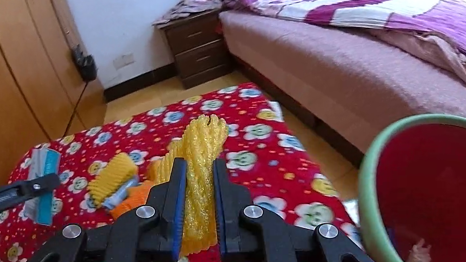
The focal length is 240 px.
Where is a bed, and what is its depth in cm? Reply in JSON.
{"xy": [364, 54], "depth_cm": 66.1}
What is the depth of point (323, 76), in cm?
80.6
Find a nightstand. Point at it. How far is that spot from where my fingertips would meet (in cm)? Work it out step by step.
Where the fingertips would meet: pixel (203, 169), depth ~ 12.9 cm
Nightstand: pixel (195, 46), depth ~ 171.8 cm
Ahead = object depth - fingertip depth = 171.8 - 12.9 = 158.9 cm
Right of the fingertips ~ -4.3 cm
Down from the fingertips ~ -44.1 cm
Distance = sqrt(ahead**2 + right**2 + down**2) = sqrt(158.9**2 + (-4.3)**2 + (-44.1)**2) = 165.0 cm
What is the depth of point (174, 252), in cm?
6.1
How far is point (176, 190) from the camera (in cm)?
8.8
